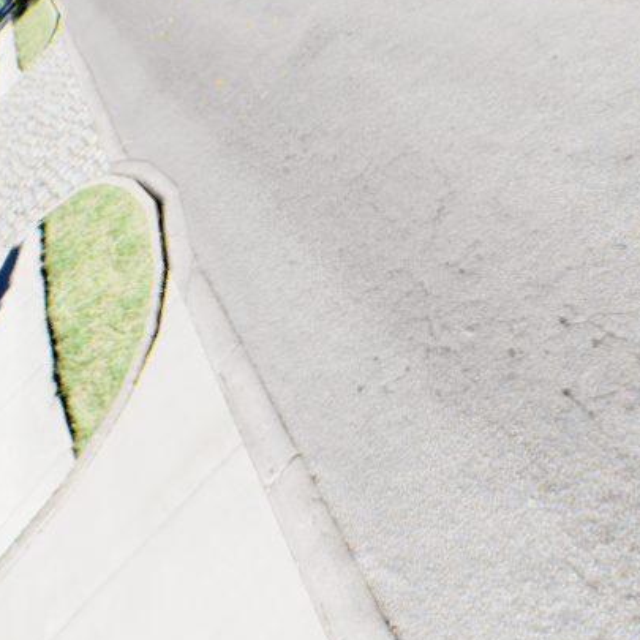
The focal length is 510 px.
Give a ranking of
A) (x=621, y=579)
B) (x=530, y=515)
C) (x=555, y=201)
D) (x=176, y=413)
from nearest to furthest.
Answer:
(x=621, y=579)
(x=530, y=515)
(x=555, y=201)
(x=176, y=413)

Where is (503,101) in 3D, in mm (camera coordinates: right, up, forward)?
(1568, 1862, 4040)

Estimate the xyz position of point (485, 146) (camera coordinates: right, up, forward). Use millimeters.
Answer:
(1376, 1438, 3953)

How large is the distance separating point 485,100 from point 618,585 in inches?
144

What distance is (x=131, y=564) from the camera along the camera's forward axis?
4340mm

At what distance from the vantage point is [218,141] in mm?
6847

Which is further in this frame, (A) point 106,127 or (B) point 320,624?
(A) point 106,127

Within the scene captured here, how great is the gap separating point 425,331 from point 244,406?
1.70 m

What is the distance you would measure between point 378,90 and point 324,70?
1198 mm

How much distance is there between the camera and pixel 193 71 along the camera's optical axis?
27.7ft

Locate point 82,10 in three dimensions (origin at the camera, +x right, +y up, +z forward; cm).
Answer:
(-751, 995, 1635)

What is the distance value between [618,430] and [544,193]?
172 centimetres

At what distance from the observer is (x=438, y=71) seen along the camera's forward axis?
4707mm

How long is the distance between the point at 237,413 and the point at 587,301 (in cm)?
284

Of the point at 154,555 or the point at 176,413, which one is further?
the point at 176,413

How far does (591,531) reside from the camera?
8.20ft

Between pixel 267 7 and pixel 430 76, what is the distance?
449 centimetres

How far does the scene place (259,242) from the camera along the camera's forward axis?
5.24 meters

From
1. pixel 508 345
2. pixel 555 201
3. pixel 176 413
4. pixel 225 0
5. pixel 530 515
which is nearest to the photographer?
pixel 530 515

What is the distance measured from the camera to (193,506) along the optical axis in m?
4.21

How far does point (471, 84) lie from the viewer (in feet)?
14.3

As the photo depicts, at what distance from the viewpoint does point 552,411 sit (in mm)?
2831

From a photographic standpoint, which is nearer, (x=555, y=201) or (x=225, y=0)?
(x=555, y=201)
